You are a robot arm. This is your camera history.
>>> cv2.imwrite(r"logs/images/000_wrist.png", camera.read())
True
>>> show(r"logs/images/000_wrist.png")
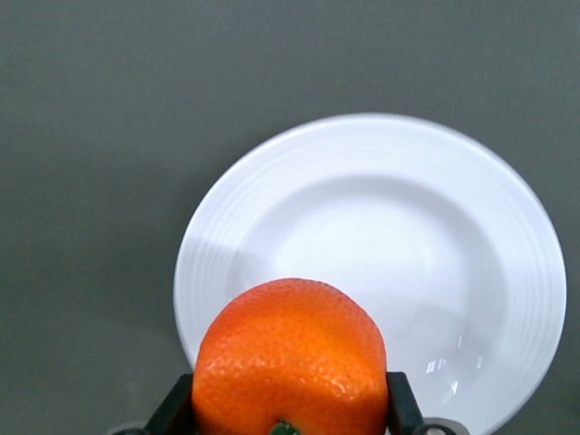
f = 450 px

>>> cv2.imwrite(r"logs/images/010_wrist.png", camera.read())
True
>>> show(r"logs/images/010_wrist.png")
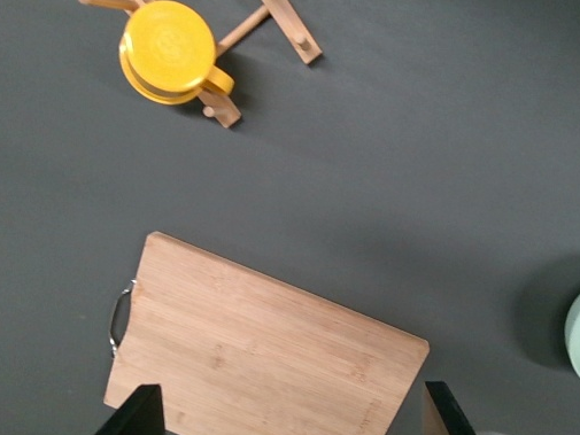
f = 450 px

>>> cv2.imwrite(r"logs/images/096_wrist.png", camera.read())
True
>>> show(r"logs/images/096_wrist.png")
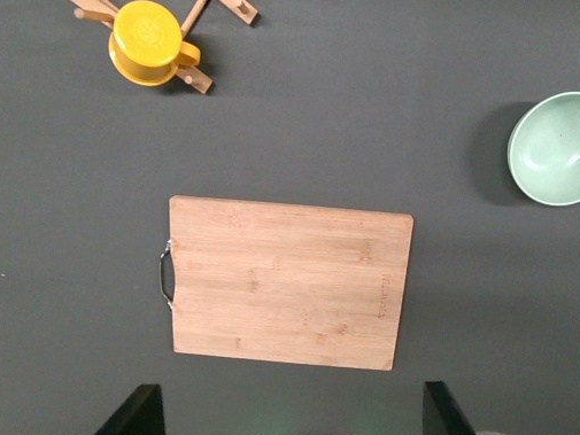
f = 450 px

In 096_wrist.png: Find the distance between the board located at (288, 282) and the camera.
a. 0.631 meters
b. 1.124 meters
a

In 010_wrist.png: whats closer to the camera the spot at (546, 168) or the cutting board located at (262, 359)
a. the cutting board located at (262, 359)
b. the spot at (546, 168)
b

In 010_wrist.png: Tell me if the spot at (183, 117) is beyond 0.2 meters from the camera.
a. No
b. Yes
b

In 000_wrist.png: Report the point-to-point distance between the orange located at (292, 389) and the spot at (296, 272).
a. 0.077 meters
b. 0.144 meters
b

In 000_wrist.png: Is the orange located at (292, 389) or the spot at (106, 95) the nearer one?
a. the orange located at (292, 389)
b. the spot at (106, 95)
a

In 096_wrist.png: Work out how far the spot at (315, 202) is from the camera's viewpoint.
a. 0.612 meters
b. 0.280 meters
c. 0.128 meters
a

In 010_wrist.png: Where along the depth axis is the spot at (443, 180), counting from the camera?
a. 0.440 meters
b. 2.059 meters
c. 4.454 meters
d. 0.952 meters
a

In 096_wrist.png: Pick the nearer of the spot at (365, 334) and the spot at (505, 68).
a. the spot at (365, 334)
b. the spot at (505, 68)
b

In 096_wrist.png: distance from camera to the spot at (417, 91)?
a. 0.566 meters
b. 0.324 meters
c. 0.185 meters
a

